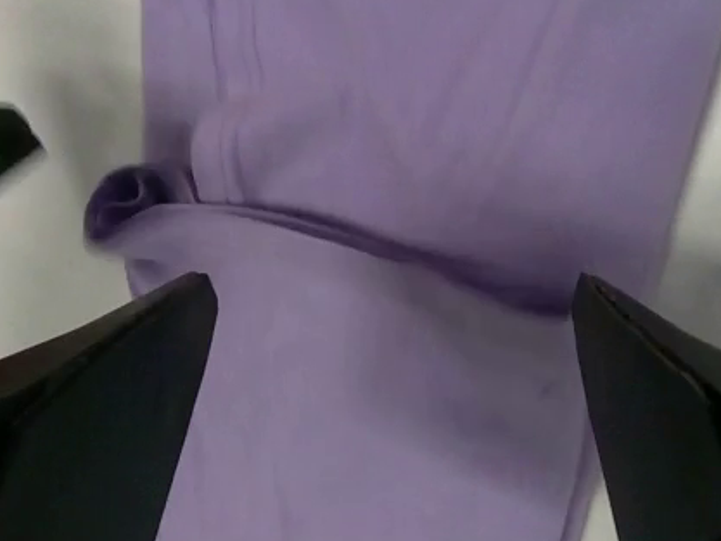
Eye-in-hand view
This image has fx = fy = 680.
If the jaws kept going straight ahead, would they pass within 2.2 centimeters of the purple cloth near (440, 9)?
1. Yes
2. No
1.

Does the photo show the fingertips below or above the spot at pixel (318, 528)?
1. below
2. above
2.

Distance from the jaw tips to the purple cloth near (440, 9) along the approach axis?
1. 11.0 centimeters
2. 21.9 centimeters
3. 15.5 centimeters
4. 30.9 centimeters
1.

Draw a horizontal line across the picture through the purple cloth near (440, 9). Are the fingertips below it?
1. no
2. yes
2.

